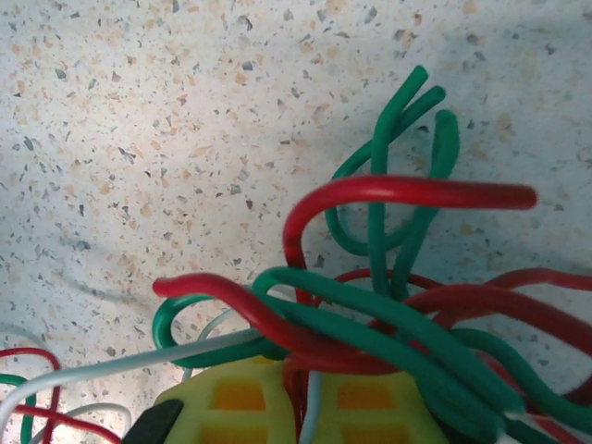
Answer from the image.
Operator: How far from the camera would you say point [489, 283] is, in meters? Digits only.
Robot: 0.078
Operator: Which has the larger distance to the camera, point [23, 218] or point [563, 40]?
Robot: point [23, 218]
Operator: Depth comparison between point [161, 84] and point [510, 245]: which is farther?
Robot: point [161, 84]
